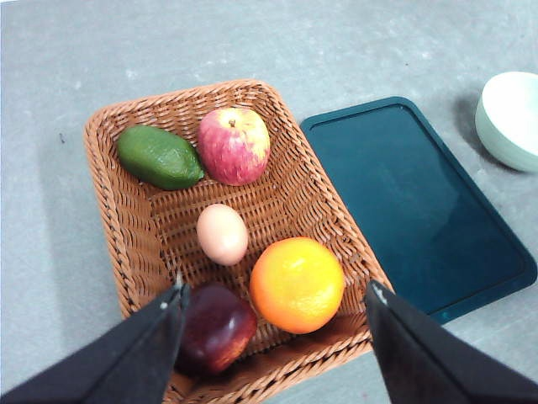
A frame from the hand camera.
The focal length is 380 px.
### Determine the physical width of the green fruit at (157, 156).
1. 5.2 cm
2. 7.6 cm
1

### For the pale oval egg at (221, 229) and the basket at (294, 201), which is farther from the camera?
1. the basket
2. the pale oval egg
1

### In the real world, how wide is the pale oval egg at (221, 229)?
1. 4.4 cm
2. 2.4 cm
1

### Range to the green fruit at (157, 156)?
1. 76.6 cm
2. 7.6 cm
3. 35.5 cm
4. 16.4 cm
3

